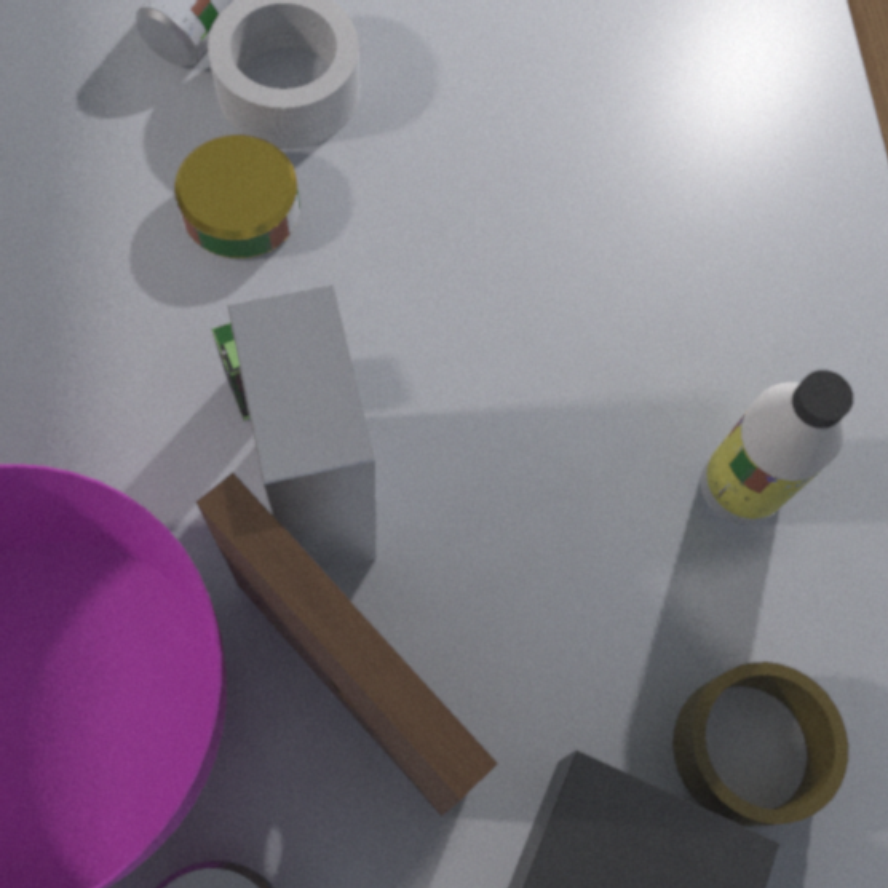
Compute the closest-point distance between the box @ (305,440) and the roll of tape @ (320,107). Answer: 22 centimeters
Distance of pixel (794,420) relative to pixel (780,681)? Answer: 16 centimeters
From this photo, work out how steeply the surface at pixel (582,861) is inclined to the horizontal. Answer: 0 deg
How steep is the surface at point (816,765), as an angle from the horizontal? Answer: 90 deg
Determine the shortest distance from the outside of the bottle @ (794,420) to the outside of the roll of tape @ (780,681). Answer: 10 centimeters
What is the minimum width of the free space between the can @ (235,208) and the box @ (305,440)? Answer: 13 centimeters
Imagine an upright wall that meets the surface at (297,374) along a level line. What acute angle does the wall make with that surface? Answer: 90 deg
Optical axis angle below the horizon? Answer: 69 deg
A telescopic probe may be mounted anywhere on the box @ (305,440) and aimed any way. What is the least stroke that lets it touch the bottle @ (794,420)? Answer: 22 centimeters
